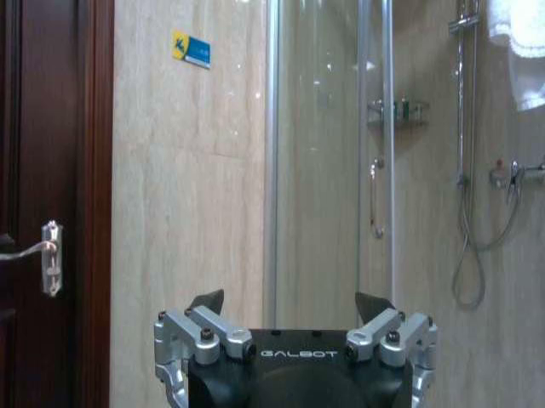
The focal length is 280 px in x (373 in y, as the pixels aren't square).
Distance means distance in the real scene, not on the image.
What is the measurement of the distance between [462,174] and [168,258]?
124.1 centimetres

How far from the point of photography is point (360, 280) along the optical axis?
720 millimetres

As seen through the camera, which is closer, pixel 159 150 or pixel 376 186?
pixel 376 186

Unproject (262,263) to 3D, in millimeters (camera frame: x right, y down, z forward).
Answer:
(-57, 155, 1008)

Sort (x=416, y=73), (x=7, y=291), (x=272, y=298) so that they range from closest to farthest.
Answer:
1. (x=7, y=291)
2. (x=272, y=298)
3. (x=416, y=73)

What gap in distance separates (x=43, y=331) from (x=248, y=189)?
633 millimetres

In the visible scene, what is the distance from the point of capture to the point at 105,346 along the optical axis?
2.269 ft

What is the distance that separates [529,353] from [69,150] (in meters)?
1.630

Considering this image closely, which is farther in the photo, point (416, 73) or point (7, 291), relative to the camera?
point (416, 73)

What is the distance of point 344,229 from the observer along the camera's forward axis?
764 mm

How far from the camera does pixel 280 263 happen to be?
3.313 ft

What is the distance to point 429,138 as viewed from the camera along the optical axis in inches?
54.43

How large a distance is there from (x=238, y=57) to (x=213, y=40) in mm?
96

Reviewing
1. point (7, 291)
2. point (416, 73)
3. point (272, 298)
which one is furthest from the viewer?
point (416, 73)

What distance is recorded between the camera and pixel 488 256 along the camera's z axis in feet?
3.820

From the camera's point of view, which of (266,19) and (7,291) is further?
(266,19)

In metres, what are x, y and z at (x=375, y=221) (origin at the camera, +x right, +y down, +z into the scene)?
(0.245, 0.027, 0.702)

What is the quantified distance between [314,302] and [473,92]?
104.2 centimetres

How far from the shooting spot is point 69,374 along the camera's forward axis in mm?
737

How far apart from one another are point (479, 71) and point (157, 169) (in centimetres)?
135.8

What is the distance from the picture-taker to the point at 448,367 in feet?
4.127

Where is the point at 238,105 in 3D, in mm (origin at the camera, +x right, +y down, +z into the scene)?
(-138, -262, 950)

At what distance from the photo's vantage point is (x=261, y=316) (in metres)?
0.998
